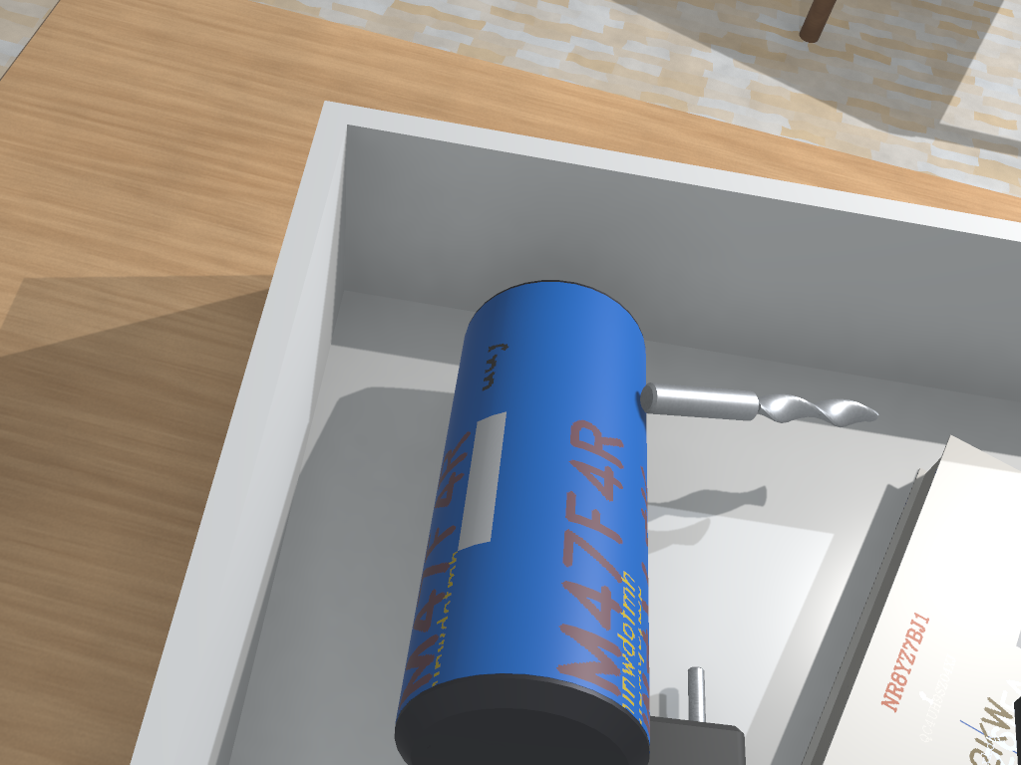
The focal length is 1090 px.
the can at [537, 545] camera distance: 23.1 centimetres
the can at [537, 545] → the spot at [510, 436] length: 3.4 centimetres
viewer distance to the spot at [544, 271]: 33.5 centimetres
nearer item, the spot at [973, 15] vs the spot at [758, 632]: The spot at [758, 632]
